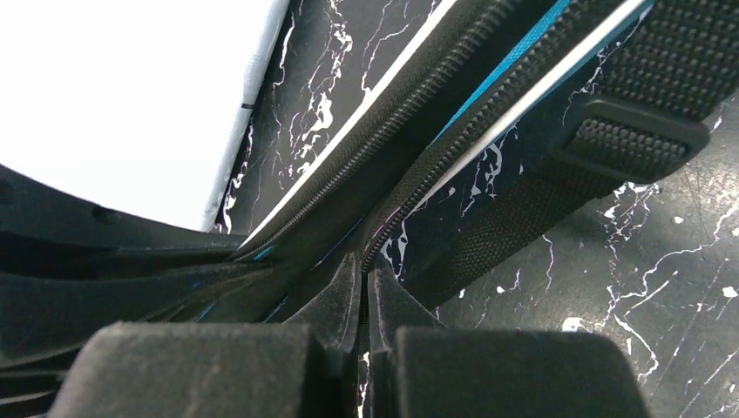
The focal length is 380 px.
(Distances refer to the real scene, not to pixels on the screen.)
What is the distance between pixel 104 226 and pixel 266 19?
14.52 inches

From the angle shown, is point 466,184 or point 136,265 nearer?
point 136,265

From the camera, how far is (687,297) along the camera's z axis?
0.23 m

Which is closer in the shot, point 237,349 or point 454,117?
point 237,349

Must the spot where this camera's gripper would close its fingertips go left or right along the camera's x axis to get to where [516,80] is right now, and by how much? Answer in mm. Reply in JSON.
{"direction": "right", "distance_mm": 37}

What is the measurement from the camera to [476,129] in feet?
0.33

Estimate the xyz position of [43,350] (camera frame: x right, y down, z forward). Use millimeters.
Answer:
(-83, 35, 94)

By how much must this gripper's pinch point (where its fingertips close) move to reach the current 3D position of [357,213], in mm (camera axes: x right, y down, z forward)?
(-3, -20, 3)

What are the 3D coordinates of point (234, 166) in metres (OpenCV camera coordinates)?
(-0.185, -0.063, 0.515)

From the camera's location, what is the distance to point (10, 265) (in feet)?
0.33

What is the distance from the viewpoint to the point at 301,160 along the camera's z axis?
43.5 cm

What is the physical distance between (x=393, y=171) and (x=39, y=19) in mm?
519

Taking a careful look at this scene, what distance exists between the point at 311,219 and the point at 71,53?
479mm

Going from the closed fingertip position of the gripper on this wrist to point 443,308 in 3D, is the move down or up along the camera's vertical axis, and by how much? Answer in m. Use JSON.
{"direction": "down", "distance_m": 0.065}

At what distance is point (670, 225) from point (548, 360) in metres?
0.27

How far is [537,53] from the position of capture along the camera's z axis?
8.7cm

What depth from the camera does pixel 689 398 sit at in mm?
233

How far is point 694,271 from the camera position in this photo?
23.1 centimetres

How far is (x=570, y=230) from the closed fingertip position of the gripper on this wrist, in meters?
0.19

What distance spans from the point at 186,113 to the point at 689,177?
49.3cm

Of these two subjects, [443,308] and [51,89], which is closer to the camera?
[443,308]

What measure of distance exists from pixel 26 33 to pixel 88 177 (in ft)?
0.59

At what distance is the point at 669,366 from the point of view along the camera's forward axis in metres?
0.24

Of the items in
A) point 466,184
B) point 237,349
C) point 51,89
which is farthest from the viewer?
point 51,89

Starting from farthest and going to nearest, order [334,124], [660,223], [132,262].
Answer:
[334,124]
[660,223]
[132,262]

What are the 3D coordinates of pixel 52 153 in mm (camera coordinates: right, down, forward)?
(-412, -77, 484)

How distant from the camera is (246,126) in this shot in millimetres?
486
